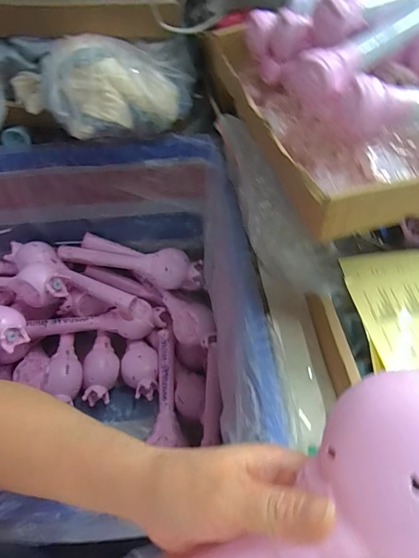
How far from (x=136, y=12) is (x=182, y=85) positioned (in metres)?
0.122

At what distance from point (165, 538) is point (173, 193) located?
661mm

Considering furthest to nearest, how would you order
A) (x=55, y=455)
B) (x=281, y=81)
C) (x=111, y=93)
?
(x=111, y=93) → (x=281, y=81) → (x=55, y=455)

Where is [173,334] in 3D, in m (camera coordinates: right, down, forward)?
(-0.076, 0.118, 0.825)

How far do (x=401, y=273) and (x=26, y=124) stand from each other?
26.57 inches

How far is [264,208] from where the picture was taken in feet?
1.611

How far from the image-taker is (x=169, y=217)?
848 millimetres

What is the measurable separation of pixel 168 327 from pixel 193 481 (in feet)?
2.149

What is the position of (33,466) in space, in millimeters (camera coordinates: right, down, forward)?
(-126, 134, 280)

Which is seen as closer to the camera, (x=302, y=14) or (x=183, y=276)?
(x=302, y=14)

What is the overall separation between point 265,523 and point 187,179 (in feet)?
2.213

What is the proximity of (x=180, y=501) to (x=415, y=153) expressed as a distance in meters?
0.363

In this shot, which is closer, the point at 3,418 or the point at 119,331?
the point at 3,418

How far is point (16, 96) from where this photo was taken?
684mm

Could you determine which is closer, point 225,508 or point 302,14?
point 225,508

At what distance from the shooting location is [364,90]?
1.169ft

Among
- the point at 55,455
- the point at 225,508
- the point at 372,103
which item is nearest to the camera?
the point at 225,508

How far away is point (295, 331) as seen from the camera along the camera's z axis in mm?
469

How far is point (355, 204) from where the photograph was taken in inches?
13.53

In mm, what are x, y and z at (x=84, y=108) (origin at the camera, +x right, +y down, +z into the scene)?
(-204, -276, 636)

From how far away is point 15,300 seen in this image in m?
0.833

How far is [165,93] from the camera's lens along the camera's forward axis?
0.654m

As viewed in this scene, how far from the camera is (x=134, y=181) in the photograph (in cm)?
77.4
